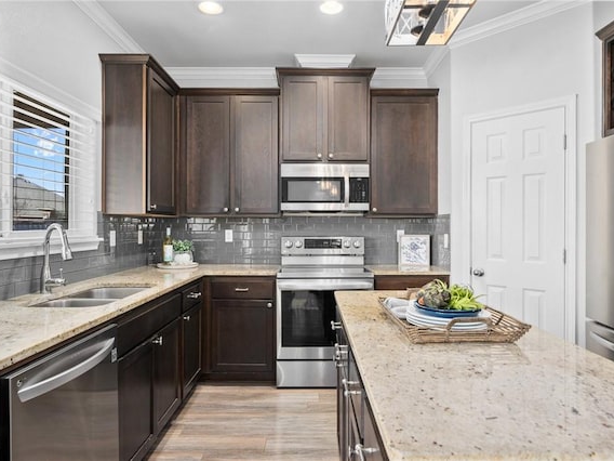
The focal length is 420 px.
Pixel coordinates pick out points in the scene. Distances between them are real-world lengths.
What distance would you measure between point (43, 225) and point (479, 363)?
7.87ft

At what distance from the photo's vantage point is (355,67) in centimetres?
383

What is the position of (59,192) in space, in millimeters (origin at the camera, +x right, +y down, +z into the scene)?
(-1515, -235, 2606)

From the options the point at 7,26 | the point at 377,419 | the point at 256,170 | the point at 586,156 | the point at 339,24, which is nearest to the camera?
the point at 377,419

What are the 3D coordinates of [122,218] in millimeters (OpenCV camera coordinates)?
(-1461, -98, 3361)

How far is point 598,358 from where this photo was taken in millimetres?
1157

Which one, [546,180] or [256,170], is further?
[256,170]

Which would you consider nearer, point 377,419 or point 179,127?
point 377,419

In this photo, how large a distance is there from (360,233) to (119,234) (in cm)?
213

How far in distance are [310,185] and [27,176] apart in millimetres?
2094

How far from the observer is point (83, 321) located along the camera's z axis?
5.28 ft

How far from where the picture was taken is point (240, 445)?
8.18ft

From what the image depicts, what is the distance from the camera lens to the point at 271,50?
362 cm

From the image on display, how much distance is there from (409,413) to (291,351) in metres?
2.69

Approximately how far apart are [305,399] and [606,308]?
2059mm

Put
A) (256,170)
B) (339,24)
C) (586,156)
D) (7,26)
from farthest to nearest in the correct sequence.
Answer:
(256,170) → (339,24) → (586,156) → (7,26)

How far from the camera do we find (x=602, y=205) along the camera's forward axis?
2.31m

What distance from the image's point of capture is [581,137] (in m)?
2.77

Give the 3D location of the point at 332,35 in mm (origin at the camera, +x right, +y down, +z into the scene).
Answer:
(202, -1548, 3337)

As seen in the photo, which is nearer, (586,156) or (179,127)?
(586,156)

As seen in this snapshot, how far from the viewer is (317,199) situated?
3.70m

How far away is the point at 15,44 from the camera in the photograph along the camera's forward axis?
216 centimetres

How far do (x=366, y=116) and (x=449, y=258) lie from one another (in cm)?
142
